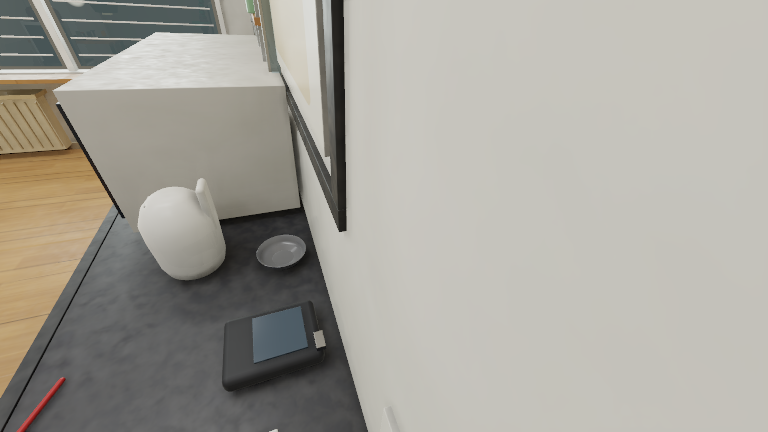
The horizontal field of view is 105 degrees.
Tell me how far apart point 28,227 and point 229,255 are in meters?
2.752

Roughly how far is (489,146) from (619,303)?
0.090 metres

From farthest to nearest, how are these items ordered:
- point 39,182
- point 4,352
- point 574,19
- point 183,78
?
point 39,182 → point 4,352 → point 183,78 → point 574,19

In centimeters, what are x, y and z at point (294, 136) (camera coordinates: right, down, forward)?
(-38.6, -34.3, 127.4)

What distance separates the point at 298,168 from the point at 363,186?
41.15 inches

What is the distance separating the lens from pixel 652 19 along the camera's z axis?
0.085m

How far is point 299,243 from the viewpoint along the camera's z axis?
46.80 inches

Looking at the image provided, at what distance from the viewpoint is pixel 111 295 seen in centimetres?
97.2

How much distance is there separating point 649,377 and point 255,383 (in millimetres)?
882

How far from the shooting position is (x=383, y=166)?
0.312 metres

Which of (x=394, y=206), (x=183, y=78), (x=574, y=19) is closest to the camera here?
(x=574, y=19)

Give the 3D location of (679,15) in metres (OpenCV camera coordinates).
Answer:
(0.080, -0.054, 0.080)

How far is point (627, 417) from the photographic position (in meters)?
0.112

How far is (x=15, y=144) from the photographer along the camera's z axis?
10.764 feet

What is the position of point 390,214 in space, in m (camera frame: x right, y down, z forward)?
(0.007, -0.002, 0.317)

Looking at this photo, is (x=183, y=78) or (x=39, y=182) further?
(x=39, y=182)

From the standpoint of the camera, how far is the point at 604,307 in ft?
0.370

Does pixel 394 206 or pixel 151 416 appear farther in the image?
pixel 151 416

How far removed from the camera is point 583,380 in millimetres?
127

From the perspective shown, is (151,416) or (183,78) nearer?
(151,416)

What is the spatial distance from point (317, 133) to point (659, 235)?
0.533 m

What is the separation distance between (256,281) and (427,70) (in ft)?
3.409

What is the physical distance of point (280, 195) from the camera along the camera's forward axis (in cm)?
129.3
